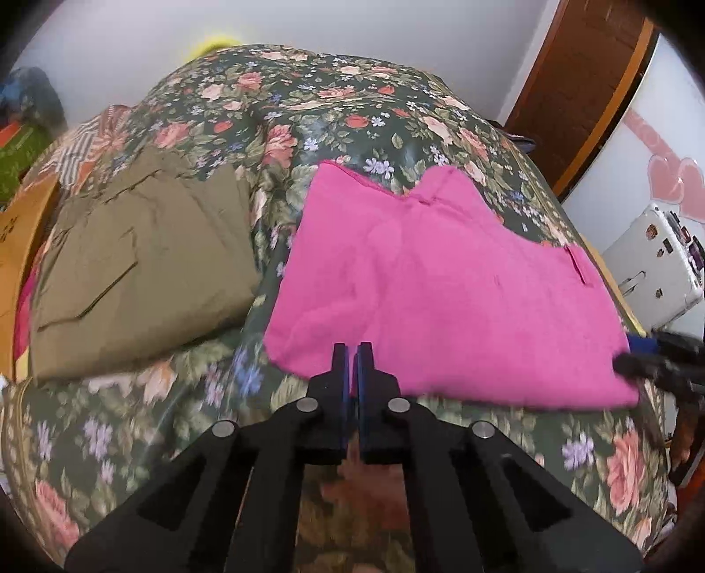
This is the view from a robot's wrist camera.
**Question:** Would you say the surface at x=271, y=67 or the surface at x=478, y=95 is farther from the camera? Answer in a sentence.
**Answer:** It's the surface at x=478, y=95.

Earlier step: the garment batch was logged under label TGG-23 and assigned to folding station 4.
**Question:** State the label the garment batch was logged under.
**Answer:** The garment batch was logged under label TGG-23.

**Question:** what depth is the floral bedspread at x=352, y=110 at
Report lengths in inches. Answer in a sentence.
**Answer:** Its depth is about 10 in.

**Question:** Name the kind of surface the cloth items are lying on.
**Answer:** They are lying on what looks like a bed with a dark green, flower-patterned cover.

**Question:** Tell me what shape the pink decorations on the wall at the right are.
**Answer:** They are heart-shaped.

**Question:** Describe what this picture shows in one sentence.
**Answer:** A black two-fingered gripper points toward a pink piece of fabric lying on a floral cover, with an olive-brown folded cloth to its left and a brown door in the background.

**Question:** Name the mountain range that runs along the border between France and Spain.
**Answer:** The Pyrenees

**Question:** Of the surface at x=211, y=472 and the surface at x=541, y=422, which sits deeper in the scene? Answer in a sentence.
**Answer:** The surface at x=541, y=422 is farther.

